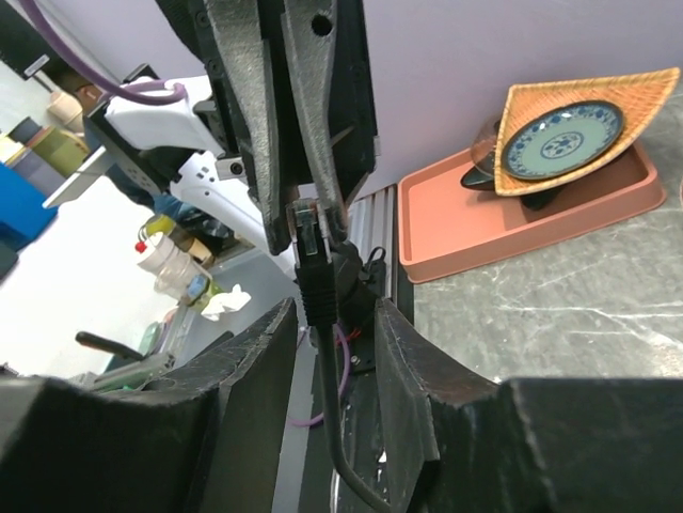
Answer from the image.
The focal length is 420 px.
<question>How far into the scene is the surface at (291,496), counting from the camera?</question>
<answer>I'd estimate 0.513 metres.</answer>
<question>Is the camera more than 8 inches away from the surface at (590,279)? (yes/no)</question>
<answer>yes</answer>
